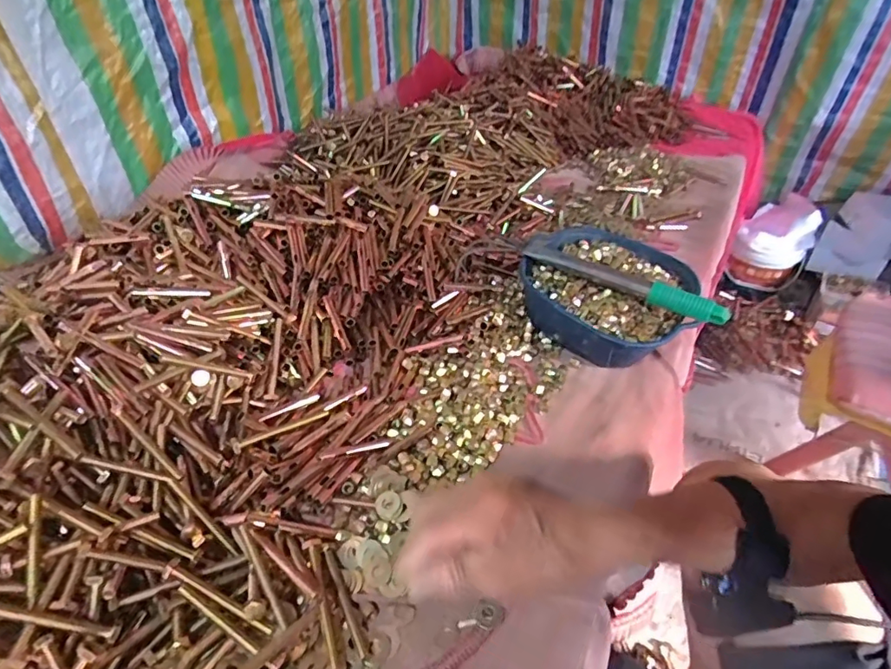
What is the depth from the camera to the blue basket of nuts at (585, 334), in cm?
68.5
